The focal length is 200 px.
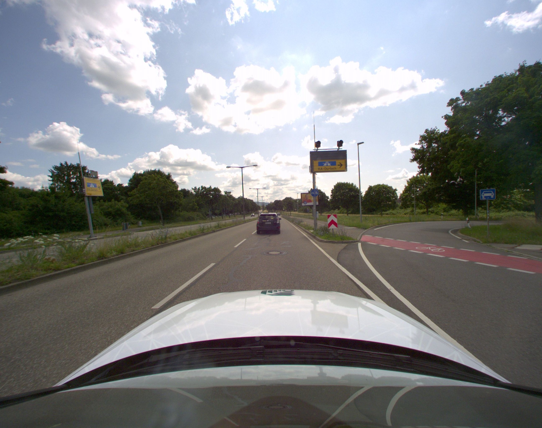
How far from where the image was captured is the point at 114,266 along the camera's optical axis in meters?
6.20

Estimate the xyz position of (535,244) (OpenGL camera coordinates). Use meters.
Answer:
(12.44, -1.50, -9.67)

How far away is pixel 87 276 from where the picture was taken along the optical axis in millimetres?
5215

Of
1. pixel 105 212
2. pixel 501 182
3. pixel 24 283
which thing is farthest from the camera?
pixel 105 212

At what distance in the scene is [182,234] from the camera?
1293 centimetres

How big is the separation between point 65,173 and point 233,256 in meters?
68.5

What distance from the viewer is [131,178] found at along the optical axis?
44355 mm

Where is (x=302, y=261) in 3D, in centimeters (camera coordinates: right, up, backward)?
(85, -151, -636)

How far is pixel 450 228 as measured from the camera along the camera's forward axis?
2104 centimetres

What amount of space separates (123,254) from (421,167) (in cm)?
2463

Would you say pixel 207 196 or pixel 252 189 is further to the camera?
pixel 252 189

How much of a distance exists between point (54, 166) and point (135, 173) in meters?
22.9

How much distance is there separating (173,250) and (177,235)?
4.47 meters

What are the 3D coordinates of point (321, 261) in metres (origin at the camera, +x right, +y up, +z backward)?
(1.50, -1.53, -6.52)

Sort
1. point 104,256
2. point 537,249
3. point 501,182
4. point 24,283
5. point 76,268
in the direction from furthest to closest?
point 501,182 > point 537,249 > point 104,256 > point 76,268 > point 24,283

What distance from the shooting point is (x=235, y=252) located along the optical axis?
8014 millimetres

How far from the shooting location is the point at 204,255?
754 centimetres

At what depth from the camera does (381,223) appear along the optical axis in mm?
22411

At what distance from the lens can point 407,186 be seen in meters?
60.4

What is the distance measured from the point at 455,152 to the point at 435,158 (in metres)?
3.34

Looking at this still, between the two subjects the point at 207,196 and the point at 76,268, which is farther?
the point at 207,196

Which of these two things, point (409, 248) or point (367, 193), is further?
point (367, 193)

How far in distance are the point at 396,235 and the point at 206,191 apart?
51.7 meters
